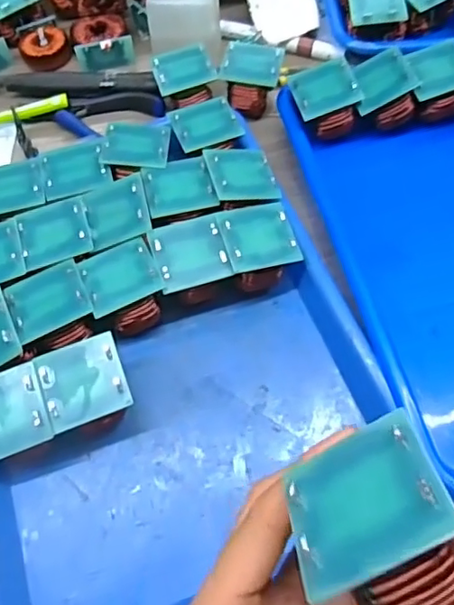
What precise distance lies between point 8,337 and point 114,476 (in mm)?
103

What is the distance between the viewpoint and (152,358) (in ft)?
1.249

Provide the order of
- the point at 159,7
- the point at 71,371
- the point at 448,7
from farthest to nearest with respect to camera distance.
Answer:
the point at 448,7 > the point at 159,7 > the point at 71,371

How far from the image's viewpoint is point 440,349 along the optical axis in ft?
1.230

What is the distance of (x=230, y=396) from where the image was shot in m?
0.371

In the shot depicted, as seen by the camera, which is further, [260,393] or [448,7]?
[448,7]

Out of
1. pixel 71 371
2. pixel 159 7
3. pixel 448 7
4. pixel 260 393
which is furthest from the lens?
pixel 448 7

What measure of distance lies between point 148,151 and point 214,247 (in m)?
0.095

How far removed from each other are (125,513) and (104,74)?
0.352 m

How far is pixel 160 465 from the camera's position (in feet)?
1.159

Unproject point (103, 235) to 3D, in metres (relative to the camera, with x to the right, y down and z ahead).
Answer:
(-0.083, -0.045, 0.378)

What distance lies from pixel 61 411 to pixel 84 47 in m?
0.326

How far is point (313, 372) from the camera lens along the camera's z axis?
14.76 inches

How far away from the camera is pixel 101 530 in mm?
340

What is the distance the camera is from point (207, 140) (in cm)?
40.4

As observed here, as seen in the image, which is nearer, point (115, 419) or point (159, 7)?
point (115, 419)

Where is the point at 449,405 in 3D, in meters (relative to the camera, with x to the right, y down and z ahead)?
(0.134, 0.061, 0.356)

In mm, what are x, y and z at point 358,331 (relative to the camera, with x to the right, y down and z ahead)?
(81, 17, 357)

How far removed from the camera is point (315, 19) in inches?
19.95

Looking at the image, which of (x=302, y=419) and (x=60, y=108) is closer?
(x=302, y=419)

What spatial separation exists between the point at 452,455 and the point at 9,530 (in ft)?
0.835

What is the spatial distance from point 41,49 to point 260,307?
31.5 cm

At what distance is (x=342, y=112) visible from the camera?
1.407 ft
